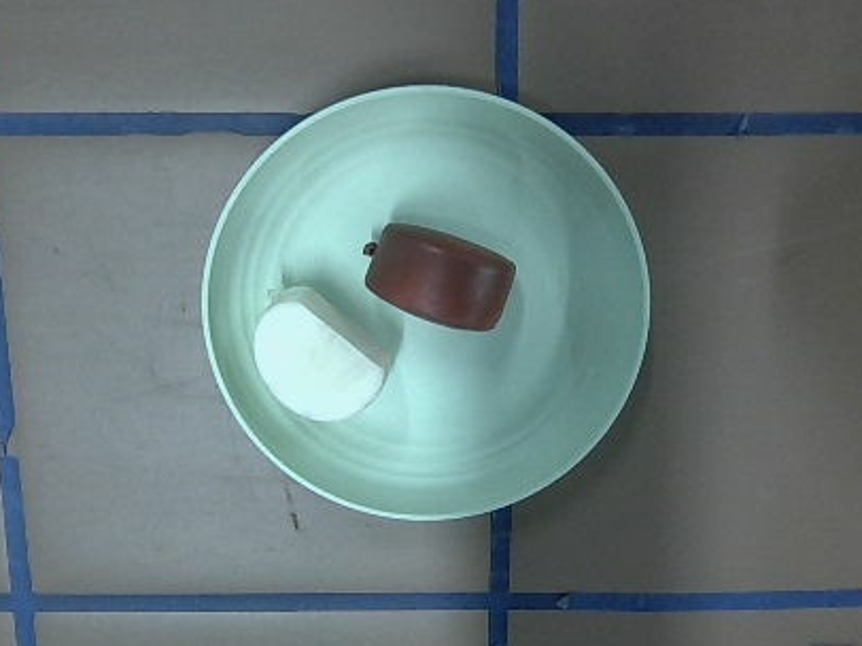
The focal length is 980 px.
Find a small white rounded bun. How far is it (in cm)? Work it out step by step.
Pixel: (319, 362)
Edges: (261, 316), (367, 404)
Apparent size = sqrt((367 - 261)^2 + (404 - 316)^2) = 138 px
Real size: about 6.1 cm
Distance from the camera = focal length * real size / apparent size = 980 * 6.1 / 138 = 43.3 cm
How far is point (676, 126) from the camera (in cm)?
44.6
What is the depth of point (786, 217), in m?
0.46
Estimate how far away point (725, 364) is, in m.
0.47
